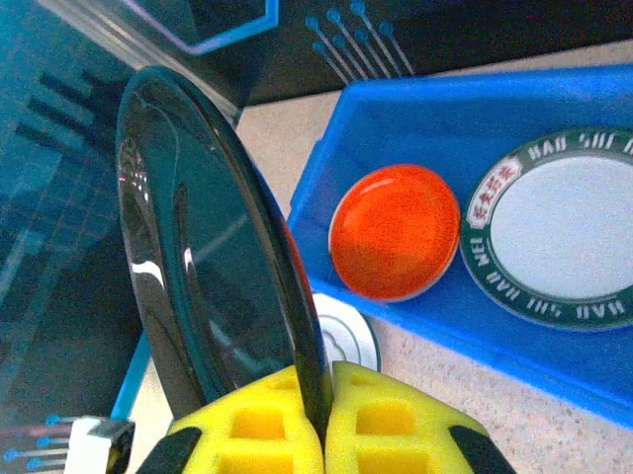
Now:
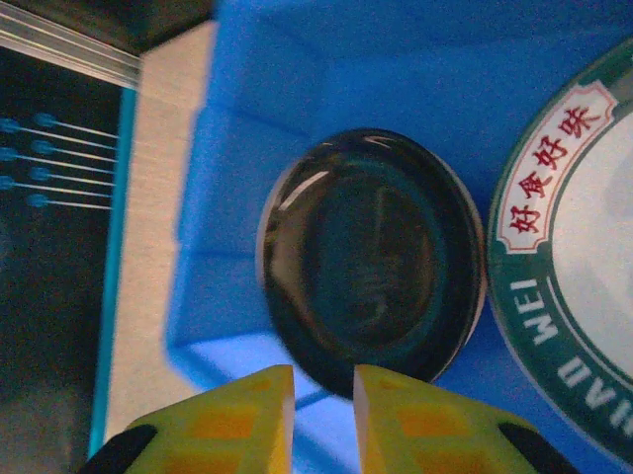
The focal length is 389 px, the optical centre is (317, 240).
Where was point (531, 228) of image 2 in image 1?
[482, 217]
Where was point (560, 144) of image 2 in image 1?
[498, 182]
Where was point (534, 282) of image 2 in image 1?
[481, 241]
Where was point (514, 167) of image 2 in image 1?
[477, 189]
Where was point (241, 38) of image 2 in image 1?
[350, 110]
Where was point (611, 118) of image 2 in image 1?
[520, 174]
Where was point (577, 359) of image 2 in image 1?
[495, 272]
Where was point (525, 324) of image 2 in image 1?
[475, 257]
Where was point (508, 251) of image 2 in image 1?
[471, 226]
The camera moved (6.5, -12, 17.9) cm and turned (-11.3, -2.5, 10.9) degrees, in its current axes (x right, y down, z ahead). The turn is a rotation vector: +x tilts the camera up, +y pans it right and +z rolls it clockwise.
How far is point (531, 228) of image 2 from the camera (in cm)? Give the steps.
Same point in image 1: (482, 217)
Lens distortion: small
Without the rotation = (482, 217) rotated by (11.3, 2.5, -10.9) degrees = (494, 102)
Shift in y = 102 - 228 = -126 px
Pixels from centre = 102 - 240 = -138 px
Depth = (focal length * move down - pixels from centre * move ahead) / shift = (389 * (-12) - (-138) * 17.9) / (-126) = (-4668 - (-2470.2)) / (-126) = -2197.8 / (-126) = 17.4 cm
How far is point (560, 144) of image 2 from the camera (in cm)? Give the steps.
Same point in image 1: (498, 182)
Lens distortion: small
Without the rotation = (498, 182) rotated by (11.3, 2.5, -10.9) degrees = (508, 60)
Shift in y = 60 - 144 = -84 px
Pixels from centre = 60 - 240 = -180 px
Depth = (focal length * move down - pixels from centre * move ahead) / shift = (389 * (-12) - (-180) * 17.9) / (-84) = (-4668 - (-3222)) / (-84) = -1446 / (-84) = 17.2 cm
